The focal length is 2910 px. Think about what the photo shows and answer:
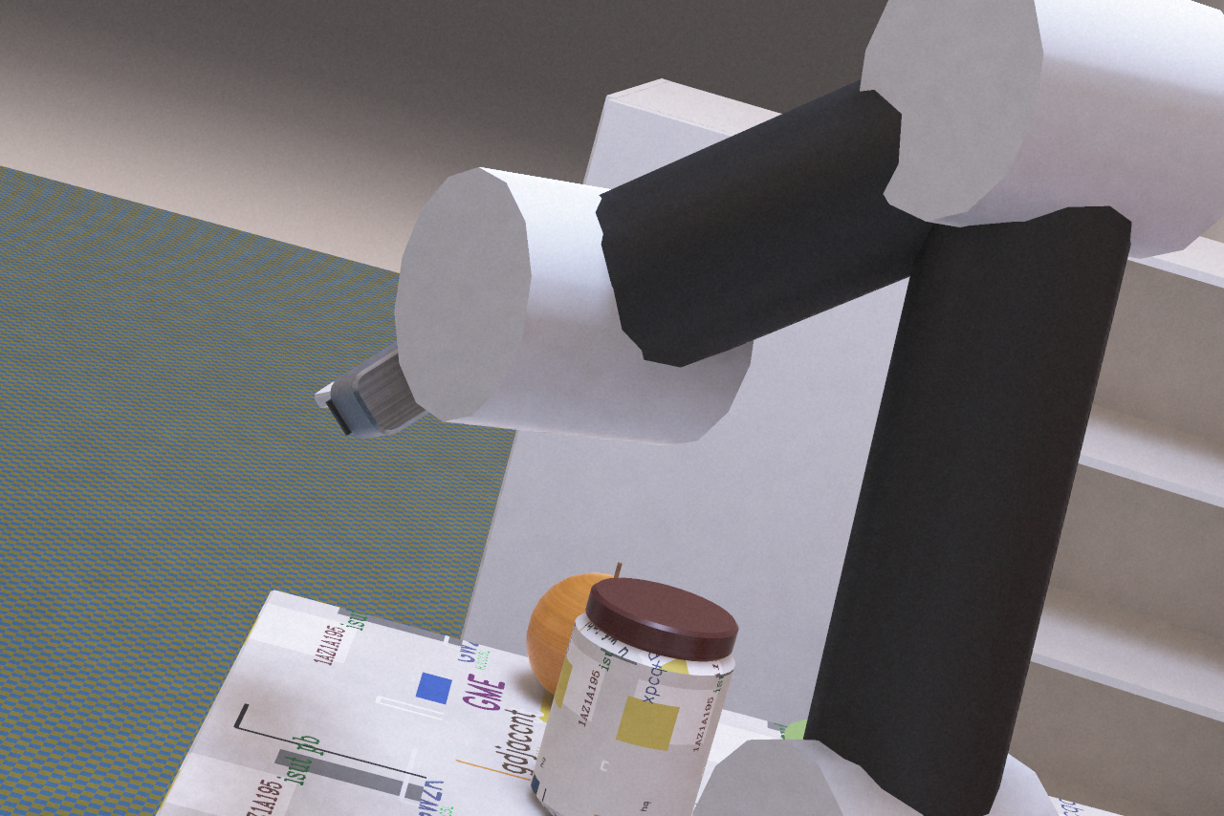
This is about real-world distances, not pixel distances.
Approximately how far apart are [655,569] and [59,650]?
1096 millimetres

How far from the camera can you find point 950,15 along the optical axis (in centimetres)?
97.2

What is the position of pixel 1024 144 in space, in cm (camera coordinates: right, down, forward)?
(13.3, -8.5, 93.8)

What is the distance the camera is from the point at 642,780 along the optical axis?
4.595 feet

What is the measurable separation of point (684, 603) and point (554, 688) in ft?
0.542

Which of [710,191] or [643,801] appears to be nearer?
[710,191]

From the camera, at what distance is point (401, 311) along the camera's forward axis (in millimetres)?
1087

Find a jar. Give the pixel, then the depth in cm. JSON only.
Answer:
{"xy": [636, 702], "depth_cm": 139.1}

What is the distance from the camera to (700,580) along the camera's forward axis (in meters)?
2.406

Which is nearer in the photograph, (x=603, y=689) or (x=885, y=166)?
(x=885, y=166)

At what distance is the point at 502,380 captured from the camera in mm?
1025

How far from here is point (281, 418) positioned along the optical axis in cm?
453.0

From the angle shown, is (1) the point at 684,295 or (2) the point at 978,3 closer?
(2) the point at 978,3

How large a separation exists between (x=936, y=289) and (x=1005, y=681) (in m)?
0.138

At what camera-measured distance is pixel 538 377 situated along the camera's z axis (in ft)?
3.382

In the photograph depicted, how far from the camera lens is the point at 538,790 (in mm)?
1426

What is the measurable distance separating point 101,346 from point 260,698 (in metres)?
3.264

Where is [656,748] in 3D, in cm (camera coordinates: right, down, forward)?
(2.1, 16.4, 139.8)
